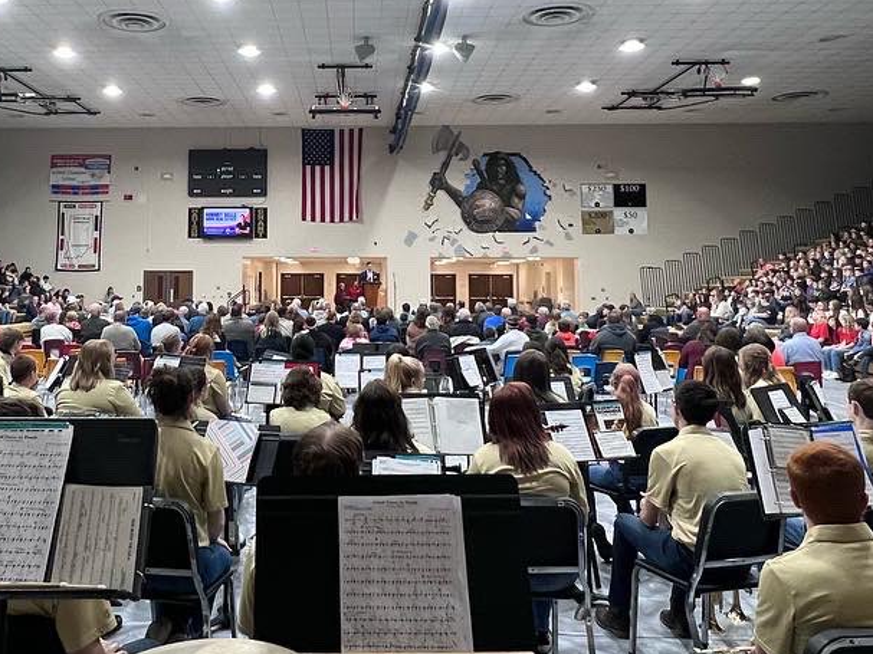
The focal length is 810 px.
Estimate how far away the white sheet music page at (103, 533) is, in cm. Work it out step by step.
Endpoints: (120, 486), (102, 595)
Actual size ≈ 27.1 cm
Size in the image = √((120 - 102)² + (595 - 486)²) = 110 px
Distance = focal length · actual size / size in the image = 810 · 27.1 / 110 = 199.6 cm
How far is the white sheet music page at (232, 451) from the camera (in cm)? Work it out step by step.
Endpoints: (232, 417), (232, 484)
Actual size ≈ 33.1 cm
Size in the image = 484 - 417 = 67 px
Distance = focal length · actual size / size in the image = 810 · 33.1 / 67 = 400.2 cm
